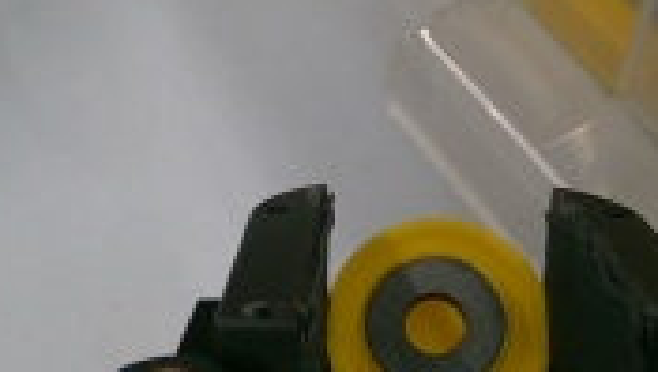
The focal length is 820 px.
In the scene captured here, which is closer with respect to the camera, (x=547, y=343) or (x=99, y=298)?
(x=547, y=343)

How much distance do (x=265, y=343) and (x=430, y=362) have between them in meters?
0.02

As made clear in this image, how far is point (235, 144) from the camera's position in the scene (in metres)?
0.28

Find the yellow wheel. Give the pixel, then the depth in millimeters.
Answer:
(438, 328), 88 millimeters

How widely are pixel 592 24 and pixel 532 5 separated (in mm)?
31

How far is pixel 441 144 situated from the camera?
15.9 cm

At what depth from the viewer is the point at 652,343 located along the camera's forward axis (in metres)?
0.07

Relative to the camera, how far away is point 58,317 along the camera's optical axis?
25.6 cm

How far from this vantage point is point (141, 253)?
26.4 centimetres

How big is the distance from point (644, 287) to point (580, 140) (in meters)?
0.20

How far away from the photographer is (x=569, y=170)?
260 millimetres

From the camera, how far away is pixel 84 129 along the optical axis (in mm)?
290

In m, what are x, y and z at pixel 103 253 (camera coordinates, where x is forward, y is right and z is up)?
(0.265, -0.072, -0.022)

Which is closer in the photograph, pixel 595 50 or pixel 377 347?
pixel 377 347

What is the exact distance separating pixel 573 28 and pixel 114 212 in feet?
0.51

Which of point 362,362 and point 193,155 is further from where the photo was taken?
point 193,155

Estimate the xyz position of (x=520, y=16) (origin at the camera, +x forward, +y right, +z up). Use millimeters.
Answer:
(184, 44, 38)

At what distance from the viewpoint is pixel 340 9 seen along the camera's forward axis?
304mm
